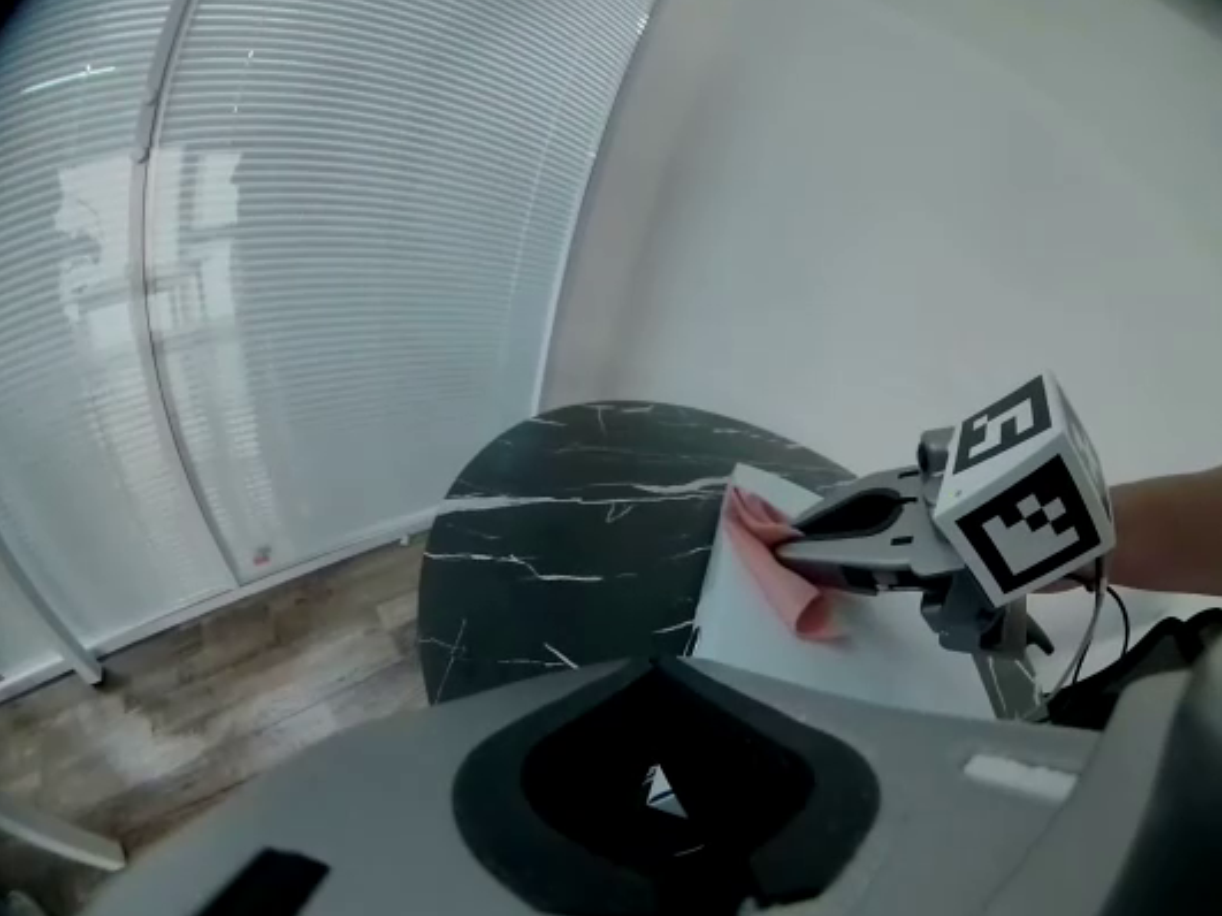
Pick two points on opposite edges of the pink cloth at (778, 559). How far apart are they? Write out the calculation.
Real size ≈ 12.6 cm
Opposite edges: (733, 488), (828, 638)
Size in the image = √((828 − 733)² + (638 − 488)²) = 178 px
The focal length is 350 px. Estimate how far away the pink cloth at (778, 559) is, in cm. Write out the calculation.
Depth = focal length × real size ÷ size in the image = 350 × 12.6 ÷ 178 = 24.8 cm
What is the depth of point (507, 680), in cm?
17.8
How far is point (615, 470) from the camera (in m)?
0.41
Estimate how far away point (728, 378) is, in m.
1.09
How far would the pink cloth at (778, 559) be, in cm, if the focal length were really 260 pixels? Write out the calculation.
Depth = focal length × real size ÷ size in the image = 260 × 12.6 ÷ 178 = 18.4 cm
